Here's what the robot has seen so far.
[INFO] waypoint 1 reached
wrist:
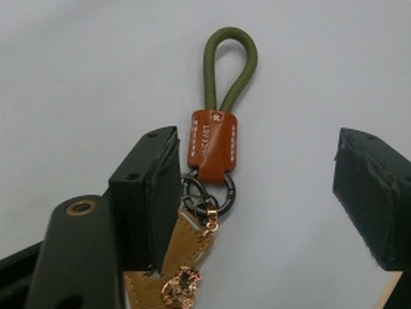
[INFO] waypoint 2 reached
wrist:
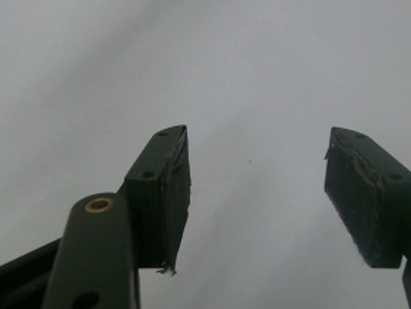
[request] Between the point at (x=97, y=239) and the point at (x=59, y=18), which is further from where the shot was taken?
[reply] The point at (x=59, y=18)
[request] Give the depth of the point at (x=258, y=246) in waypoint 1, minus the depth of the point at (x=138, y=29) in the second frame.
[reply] -4.3 cm
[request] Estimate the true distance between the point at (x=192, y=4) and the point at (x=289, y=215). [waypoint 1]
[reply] 15.6 cm
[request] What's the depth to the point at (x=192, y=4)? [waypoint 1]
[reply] 22.1 cm
